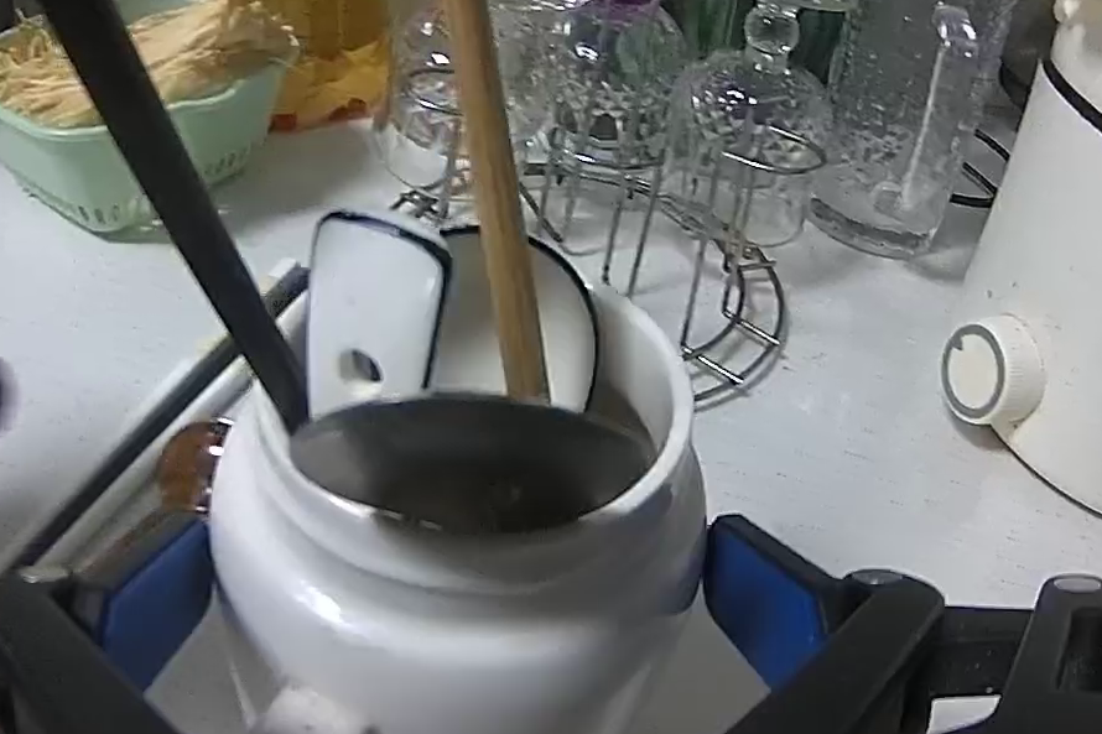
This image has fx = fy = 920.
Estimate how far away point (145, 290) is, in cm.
34.8
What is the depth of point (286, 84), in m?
0.446
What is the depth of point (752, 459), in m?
0.299
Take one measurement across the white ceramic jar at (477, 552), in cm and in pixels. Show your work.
Actual size ≈ 6.7 cm
Endpoints: (222, 601), (705, 510)
Size in the image = √((705 − 222)² + (601 − 510)²) = 491 px
